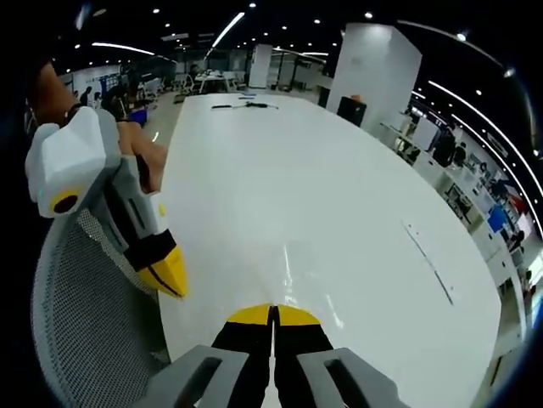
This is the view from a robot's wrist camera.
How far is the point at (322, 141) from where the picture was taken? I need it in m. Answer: 0.70 m
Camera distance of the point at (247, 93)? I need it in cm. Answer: 131 cm
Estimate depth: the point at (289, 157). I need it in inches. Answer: 21 in
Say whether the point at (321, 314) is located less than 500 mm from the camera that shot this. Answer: yes
